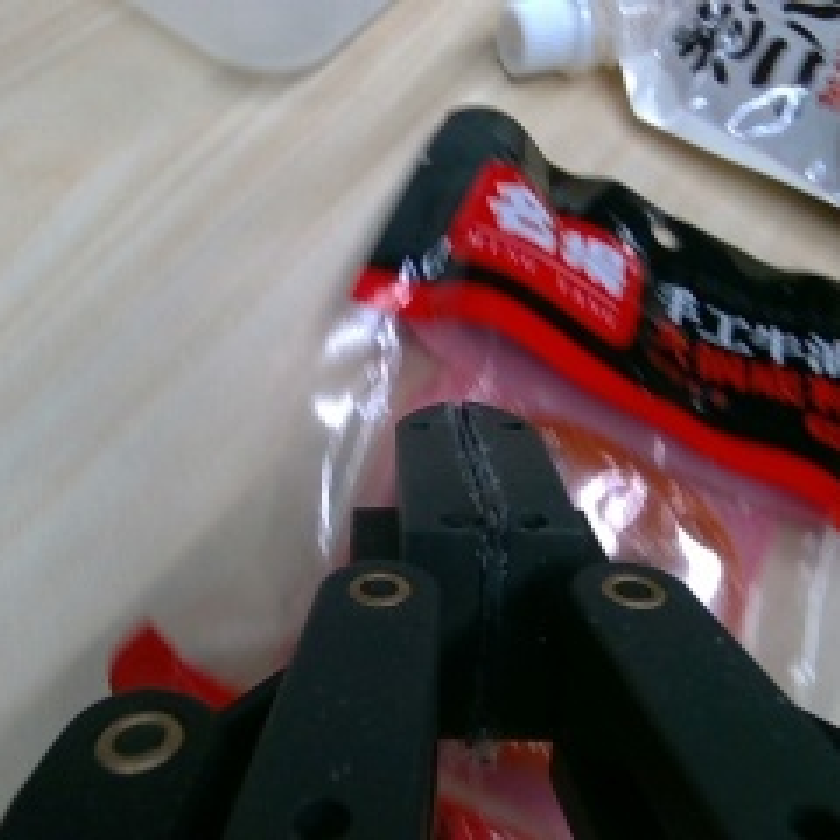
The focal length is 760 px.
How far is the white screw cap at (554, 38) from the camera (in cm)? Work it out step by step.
Actual size: about 2.4 cm
Opposite edges: (498, 38), (596, 38)
Apparent size = 596 - 498 = 98 px
Distance from the camera = focal length * actual size / apparent size = 760 * 2.4 / 98 = 18.6 cm
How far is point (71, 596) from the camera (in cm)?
13.2
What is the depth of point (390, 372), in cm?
15.2
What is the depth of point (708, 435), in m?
0.14
